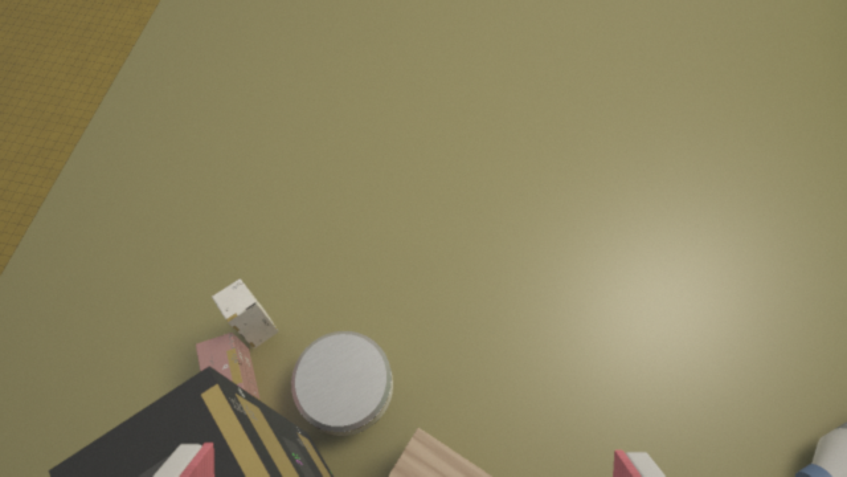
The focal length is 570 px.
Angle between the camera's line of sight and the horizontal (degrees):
64
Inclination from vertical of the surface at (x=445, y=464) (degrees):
90
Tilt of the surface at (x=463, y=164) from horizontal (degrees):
0
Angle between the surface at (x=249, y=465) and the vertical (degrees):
90
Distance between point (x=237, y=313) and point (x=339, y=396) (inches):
4
